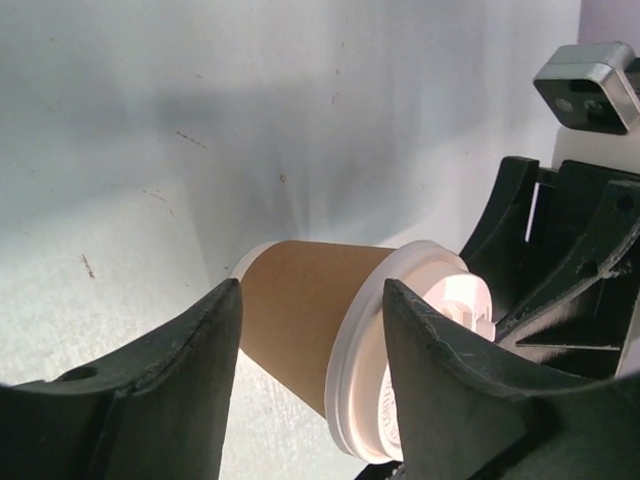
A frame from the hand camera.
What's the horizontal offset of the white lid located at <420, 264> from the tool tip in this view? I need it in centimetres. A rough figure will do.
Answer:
right 4
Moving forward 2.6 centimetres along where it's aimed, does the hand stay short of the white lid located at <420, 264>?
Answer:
No.
